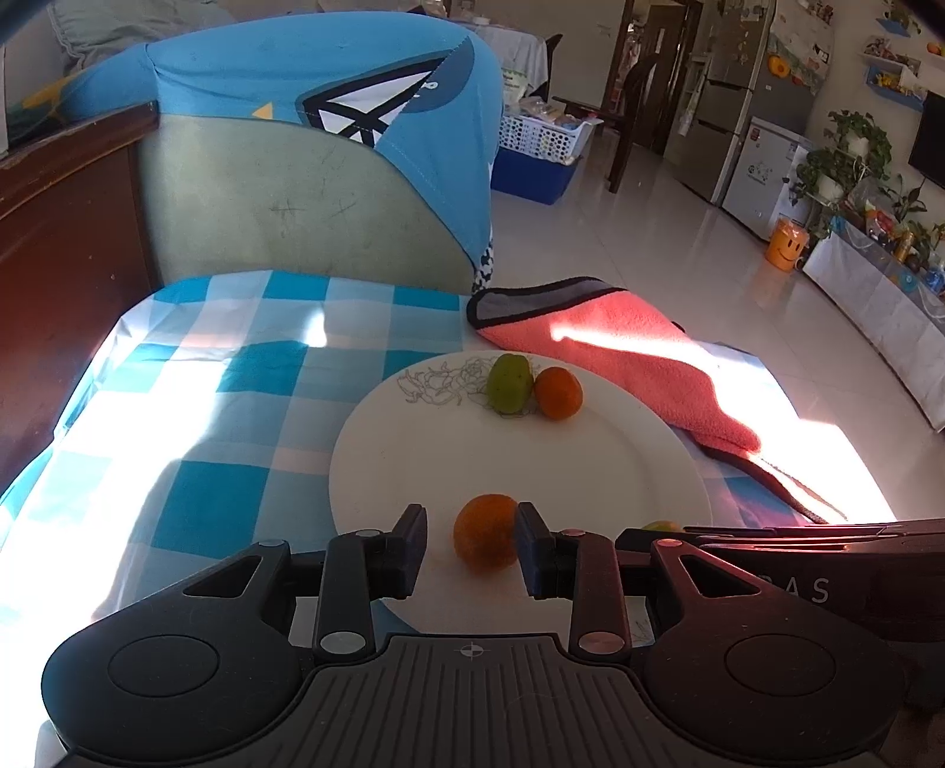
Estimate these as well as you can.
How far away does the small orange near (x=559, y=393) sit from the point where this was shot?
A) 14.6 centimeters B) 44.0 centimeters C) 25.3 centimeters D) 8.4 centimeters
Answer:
C
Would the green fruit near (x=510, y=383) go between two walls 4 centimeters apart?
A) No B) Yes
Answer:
B
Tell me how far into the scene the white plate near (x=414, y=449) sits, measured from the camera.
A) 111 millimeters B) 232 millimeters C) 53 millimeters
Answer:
B
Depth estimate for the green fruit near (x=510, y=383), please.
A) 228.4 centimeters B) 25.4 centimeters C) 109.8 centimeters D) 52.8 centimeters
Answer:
B
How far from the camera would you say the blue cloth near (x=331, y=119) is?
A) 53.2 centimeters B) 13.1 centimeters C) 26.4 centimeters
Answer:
C
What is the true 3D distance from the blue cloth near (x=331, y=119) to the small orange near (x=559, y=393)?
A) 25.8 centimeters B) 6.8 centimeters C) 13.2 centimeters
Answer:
A
